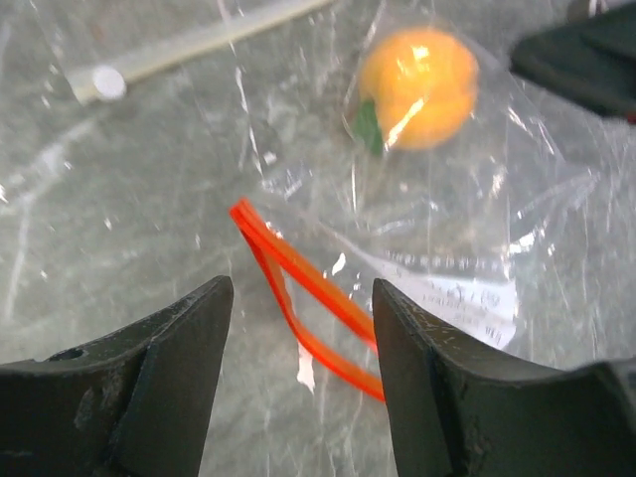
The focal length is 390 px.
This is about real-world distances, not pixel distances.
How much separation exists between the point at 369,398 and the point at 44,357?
188 mm

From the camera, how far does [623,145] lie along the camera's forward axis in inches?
19.79

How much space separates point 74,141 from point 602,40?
0.291m

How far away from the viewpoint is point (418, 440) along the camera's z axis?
0.290 ft

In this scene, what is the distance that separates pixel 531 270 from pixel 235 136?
296mm

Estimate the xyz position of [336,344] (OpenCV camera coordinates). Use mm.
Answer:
(13, 68, 255)

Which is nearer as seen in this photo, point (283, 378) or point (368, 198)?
point (283, 378)

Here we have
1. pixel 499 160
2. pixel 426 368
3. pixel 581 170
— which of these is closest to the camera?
pixel 426 368

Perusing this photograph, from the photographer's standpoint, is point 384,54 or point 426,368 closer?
point 426,368

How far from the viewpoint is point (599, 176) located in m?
0.459

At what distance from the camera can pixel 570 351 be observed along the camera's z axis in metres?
0.373

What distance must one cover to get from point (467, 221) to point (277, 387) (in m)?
0.213

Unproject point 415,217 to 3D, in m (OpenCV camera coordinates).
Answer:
(0.078, -0.019, 0.307)

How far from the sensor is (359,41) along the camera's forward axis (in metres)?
0.313

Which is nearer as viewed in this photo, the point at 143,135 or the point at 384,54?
the point at 143,135

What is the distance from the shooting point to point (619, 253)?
44.8cm

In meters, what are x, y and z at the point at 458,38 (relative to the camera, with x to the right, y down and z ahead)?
(0.138, -0.198, 0.376)

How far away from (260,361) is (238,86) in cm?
17.5

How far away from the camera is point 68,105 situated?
0.205 metres

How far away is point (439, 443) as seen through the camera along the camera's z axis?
0.248ft

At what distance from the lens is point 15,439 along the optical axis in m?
0.046

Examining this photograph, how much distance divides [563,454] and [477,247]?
31.5 centimetres

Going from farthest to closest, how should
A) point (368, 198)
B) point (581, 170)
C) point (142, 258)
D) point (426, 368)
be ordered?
point (581, 170), point (368, 198), point (142, 258), point (426, 368)
